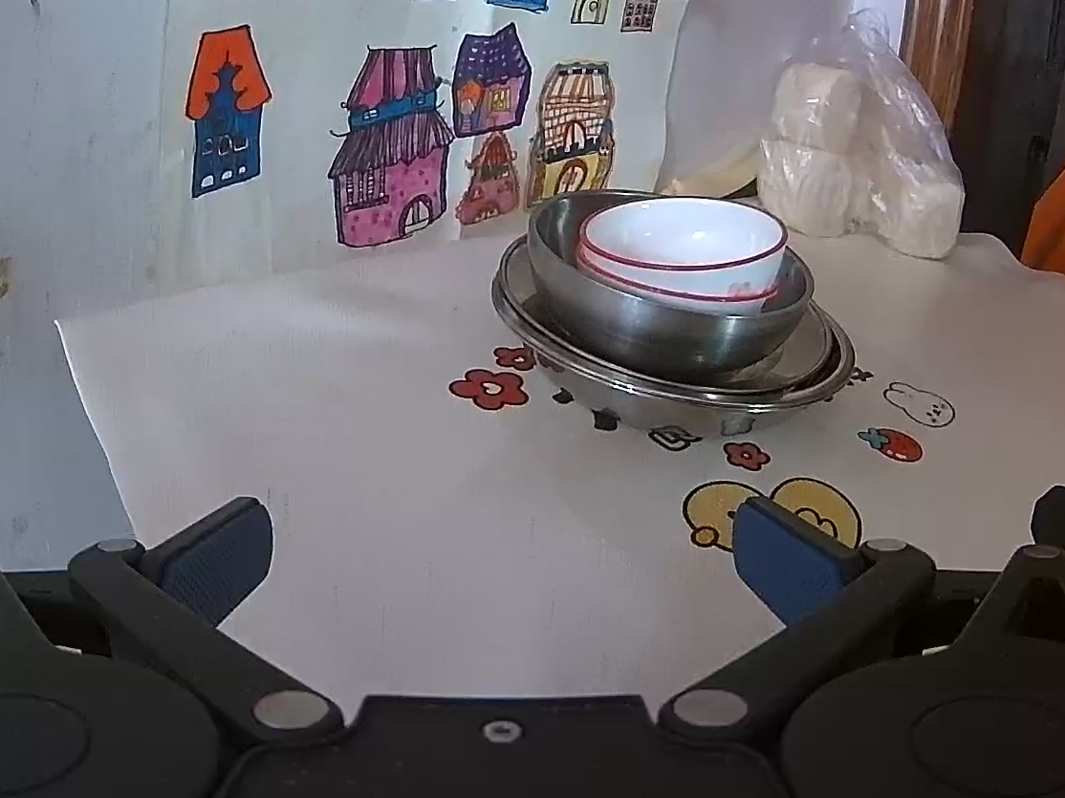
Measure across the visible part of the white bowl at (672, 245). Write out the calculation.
Actual span ≈ 8.5 cm
Edges: (580, 236), (783, 257)
Span in pixels = √((783 - 580)² + (257 - 236)²) = 204 px
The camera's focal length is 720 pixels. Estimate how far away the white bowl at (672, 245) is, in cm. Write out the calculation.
Depth = focal length × actual span / span in pixels = 720 × 8.5 / 204 = 30.0 cm
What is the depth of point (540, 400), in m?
0.293
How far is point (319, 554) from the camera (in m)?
0.202
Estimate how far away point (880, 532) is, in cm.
23.1
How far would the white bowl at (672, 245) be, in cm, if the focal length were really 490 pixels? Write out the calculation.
Depth = focal length × actual span / span in pixels = 490 × 8.5 / 204 = 20.4 cm
